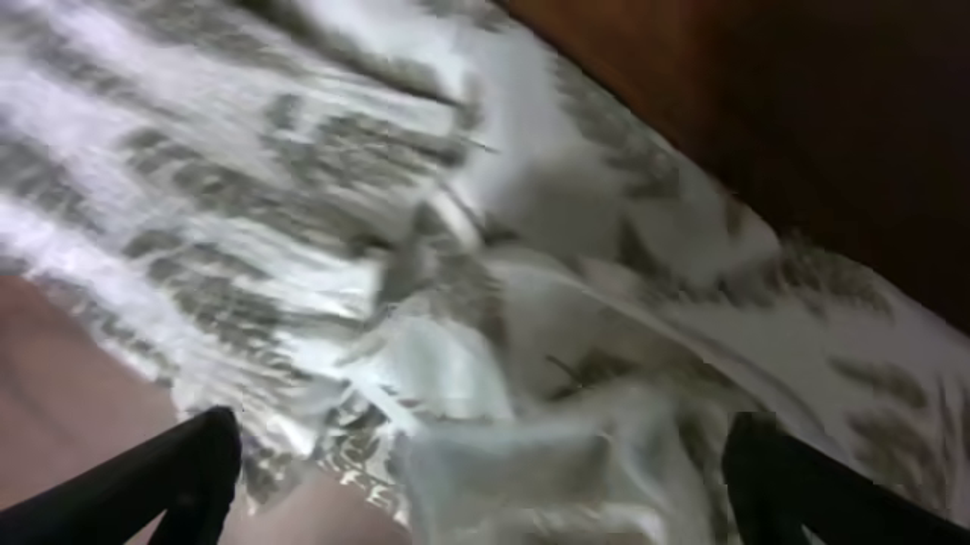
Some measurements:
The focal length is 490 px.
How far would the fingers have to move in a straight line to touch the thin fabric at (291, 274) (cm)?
11.3 cm
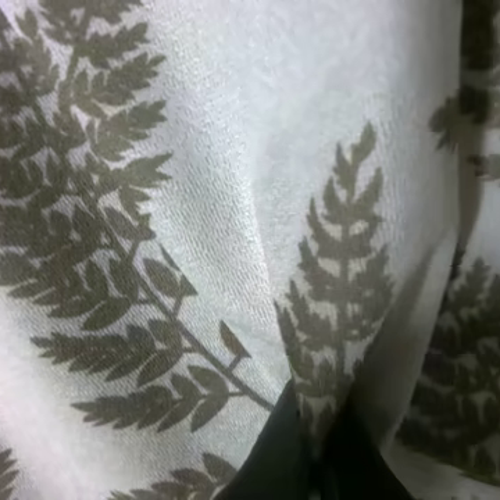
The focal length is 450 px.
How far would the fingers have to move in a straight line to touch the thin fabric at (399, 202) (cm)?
5.2 cm
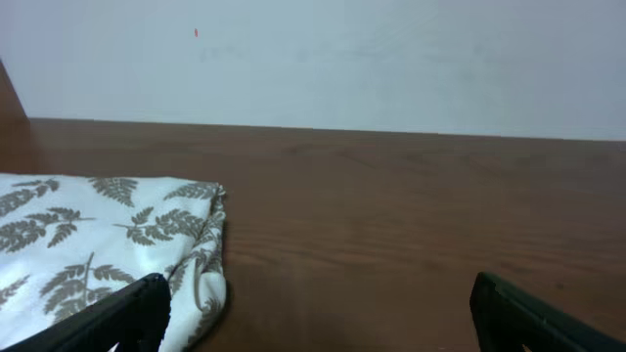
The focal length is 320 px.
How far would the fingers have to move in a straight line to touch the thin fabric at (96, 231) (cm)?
25.2 cm
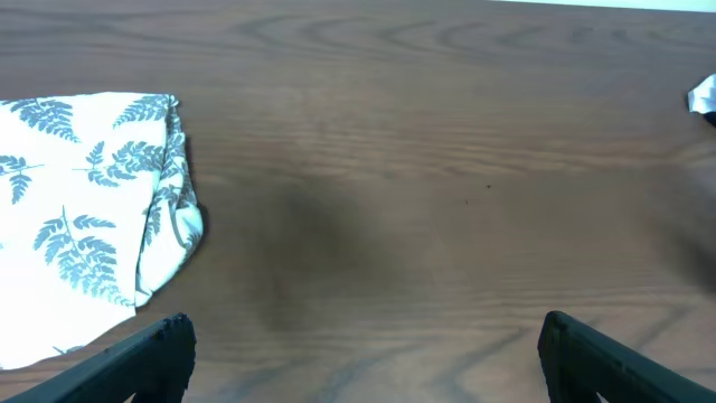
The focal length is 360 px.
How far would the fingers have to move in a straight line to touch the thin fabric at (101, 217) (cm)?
30.0 cm
